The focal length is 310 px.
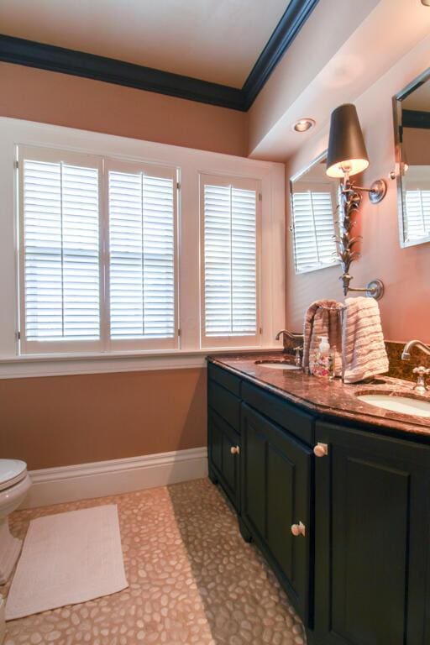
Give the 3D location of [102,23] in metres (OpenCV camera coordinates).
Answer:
(-0.63, -1.69, 1.74)

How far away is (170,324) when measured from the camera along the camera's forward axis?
2176 millimetres

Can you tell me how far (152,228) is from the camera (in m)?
2.12

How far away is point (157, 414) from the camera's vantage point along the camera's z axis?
218 cm

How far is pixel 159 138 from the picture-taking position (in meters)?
2.16

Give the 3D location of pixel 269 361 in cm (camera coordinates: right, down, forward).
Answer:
(37, 27, 211)

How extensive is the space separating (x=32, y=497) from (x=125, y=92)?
2.71 meters

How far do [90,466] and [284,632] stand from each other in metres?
1.41

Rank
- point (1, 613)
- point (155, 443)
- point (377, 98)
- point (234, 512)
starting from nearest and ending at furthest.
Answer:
point (1, 613), point (377, 98), point (234, 512), point (155, 443)

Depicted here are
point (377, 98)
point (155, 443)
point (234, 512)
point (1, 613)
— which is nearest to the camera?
point (1, 613)

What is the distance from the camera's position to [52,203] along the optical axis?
192 centimetres

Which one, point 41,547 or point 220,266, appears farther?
point 220,266

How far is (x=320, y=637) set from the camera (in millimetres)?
1021

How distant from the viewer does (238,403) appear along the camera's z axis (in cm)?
163

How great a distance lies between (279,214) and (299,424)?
70.8 inches

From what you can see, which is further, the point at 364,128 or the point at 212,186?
the point at 212,186

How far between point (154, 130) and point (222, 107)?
1.83 feet

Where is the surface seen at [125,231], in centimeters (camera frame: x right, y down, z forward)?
(-60, -61, 206)

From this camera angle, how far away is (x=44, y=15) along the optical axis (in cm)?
169

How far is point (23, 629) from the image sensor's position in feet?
3.90

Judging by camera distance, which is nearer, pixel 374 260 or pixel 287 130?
pixel 374 260

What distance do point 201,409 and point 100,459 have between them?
2.47ft

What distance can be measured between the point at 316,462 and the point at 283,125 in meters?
1.93
